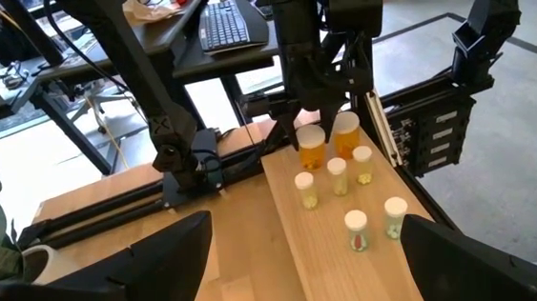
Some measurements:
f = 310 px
Prompt: would 20cm of forward travel leave the gripper short of the white cap at 309,133
Response: Yep

Prompt: Could you tell me how far to the left or right the white cap at 309,133 is from the fingers? Give it in cm.
Response: right 3.5

Prompt: Which way, and how far, should the hand shift sideways to be centered on the small bottle at 337,165? Give it in cm.
Response: right 7.1

